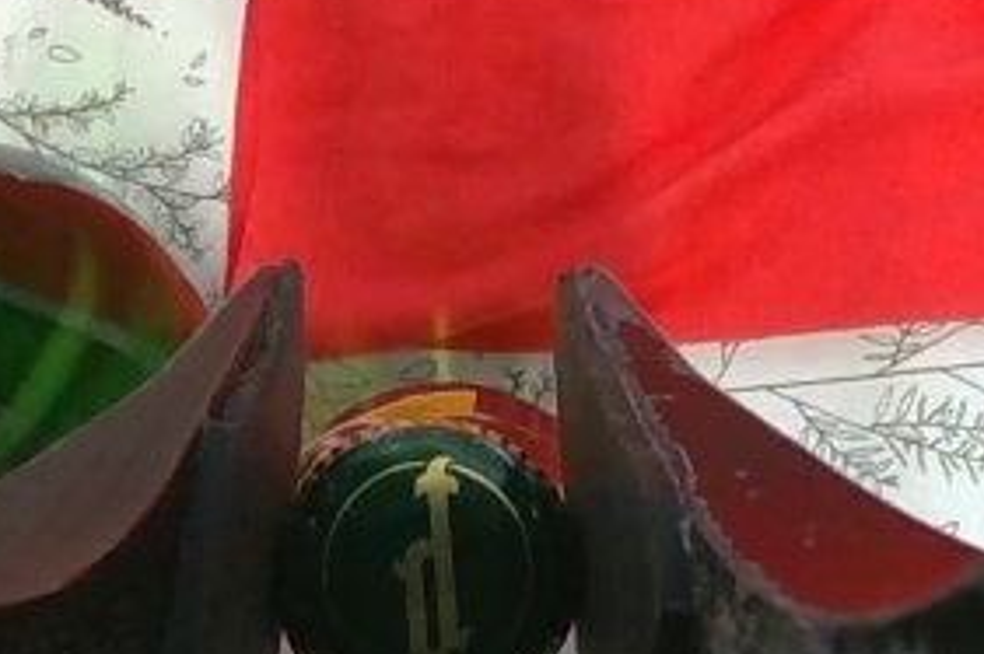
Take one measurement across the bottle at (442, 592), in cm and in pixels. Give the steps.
Actual span ≈ 2.7 cm
Edge pixels: (281, 592), (579, 592)
Span in the image = 579 − 281 = 298 px
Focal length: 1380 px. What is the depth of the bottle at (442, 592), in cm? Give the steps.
Depth = focal length × actual span ÷ span in the image = 1380 × 2.7 ÷ 298 = 12.5 cm
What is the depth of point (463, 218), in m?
0.311
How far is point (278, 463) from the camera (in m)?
0.133
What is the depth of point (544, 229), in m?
0.309
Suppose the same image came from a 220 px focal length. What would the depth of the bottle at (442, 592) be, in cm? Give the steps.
Depth = focal length × actual span ÷ span in the image = 220 × 2.7 ÷ 298 = 2.0 cm
